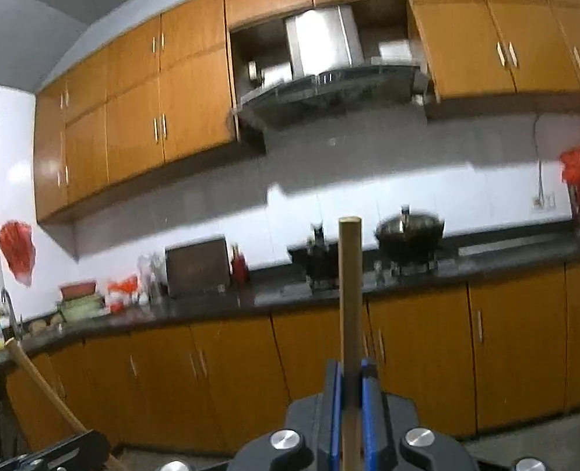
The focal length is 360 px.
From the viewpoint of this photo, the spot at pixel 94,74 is 1882 millimetres away.
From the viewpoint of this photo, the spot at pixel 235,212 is 2016 millimetres away.
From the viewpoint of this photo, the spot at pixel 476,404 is 1164 millimetres away.
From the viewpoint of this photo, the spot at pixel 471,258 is 1406 millimetres away.
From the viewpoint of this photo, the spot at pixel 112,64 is 1836 millimetres away.
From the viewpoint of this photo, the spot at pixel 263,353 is 1379 millimetres away.
